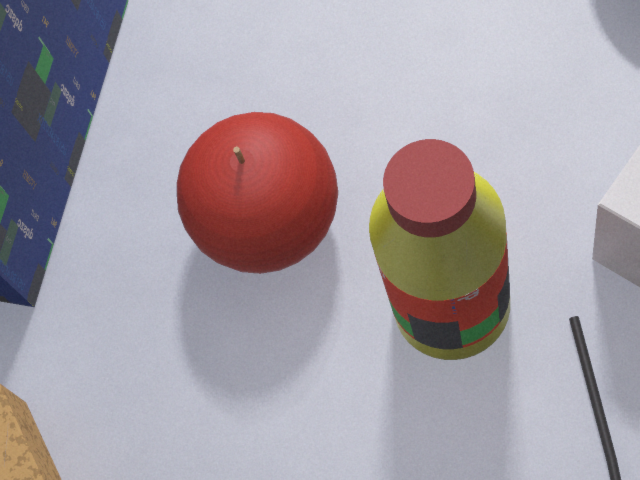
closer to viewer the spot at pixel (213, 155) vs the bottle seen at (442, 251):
The bottle seen at (442, 251)
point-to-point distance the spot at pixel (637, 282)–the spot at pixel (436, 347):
86 millimetres
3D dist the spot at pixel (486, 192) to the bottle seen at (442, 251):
28 millimetres
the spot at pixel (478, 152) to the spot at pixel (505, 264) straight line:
98 millimetres
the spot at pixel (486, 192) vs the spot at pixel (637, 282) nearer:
The spot at pixel (486, 192)
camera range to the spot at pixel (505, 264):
481 millimetres
